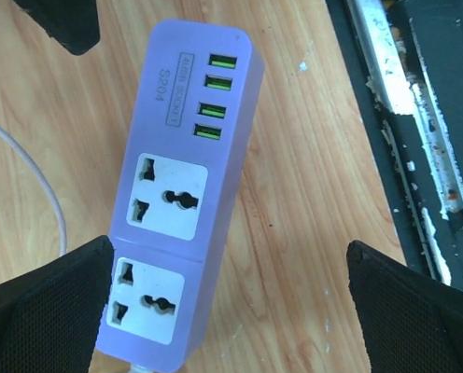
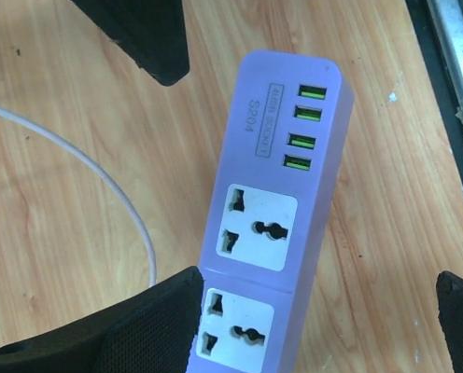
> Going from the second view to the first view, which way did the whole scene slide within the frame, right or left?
left
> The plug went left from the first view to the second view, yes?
no
